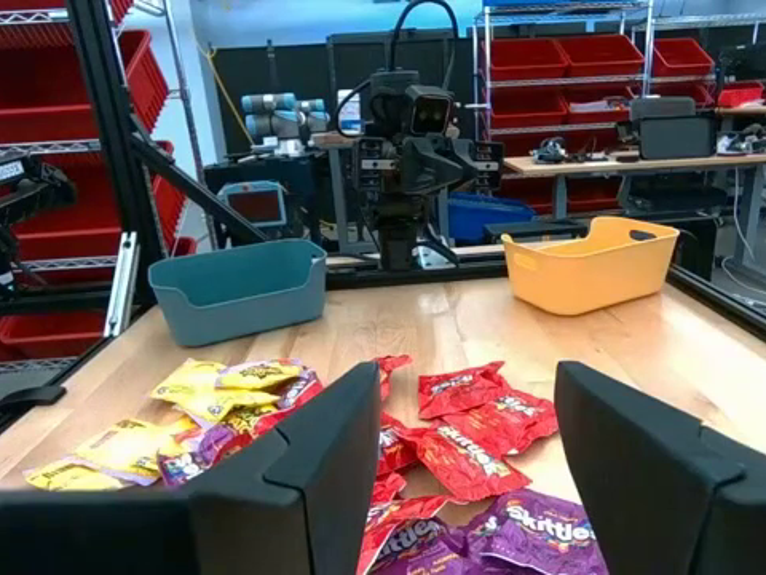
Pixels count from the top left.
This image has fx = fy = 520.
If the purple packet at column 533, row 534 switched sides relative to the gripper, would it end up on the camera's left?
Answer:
yes
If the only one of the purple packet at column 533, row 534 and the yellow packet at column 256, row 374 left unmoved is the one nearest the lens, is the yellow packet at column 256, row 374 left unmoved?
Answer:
no
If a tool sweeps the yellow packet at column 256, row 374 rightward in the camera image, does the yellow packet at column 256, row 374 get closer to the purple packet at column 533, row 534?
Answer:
yes
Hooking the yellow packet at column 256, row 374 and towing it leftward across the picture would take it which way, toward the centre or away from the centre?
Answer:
away from the centre
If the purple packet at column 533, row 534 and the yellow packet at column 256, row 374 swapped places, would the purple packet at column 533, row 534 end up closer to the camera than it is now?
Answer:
no
